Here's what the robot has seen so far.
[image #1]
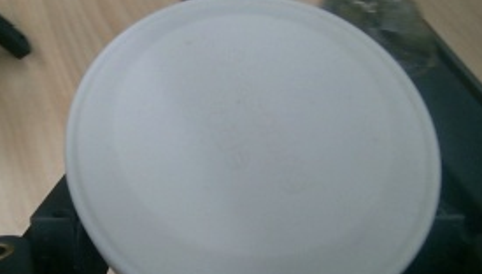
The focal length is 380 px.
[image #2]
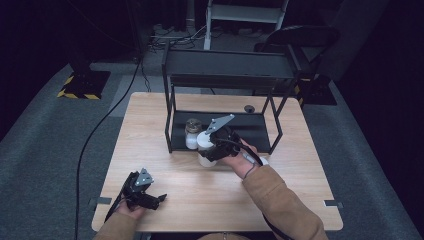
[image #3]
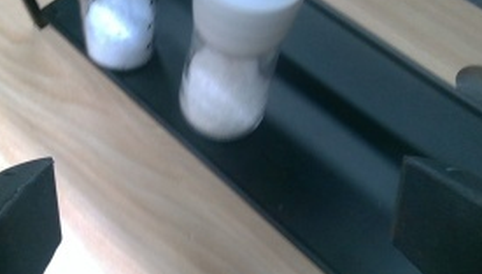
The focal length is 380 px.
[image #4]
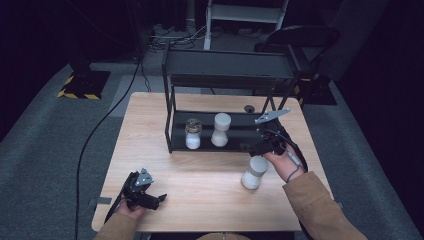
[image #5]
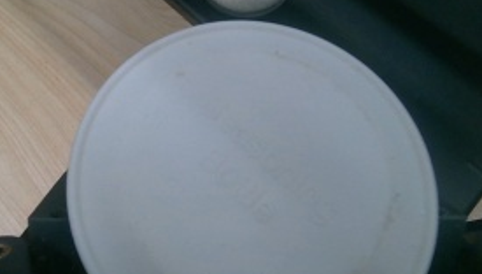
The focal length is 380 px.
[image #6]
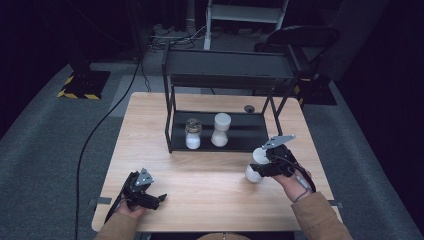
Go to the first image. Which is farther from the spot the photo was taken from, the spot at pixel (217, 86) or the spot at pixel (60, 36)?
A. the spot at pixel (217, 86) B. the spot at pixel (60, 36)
B
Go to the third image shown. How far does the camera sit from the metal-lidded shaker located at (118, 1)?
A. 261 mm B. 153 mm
A
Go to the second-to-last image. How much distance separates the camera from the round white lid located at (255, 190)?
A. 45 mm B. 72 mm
B
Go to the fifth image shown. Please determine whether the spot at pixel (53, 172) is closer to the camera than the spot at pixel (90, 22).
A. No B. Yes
B
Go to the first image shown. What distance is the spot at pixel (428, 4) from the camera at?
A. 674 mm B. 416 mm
B
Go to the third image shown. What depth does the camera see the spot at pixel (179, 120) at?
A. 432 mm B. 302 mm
B
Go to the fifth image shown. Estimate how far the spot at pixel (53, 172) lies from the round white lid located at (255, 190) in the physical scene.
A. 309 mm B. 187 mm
B
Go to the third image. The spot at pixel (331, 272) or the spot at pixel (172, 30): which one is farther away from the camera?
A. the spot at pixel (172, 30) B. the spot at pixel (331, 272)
A
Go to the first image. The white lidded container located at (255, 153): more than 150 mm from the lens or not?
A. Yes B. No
B
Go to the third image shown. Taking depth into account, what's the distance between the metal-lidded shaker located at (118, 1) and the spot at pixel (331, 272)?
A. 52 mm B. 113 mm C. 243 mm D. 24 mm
C
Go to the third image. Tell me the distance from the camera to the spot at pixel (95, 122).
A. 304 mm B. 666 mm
A
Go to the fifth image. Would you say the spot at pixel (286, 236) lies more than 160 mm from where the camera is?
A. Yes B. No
B
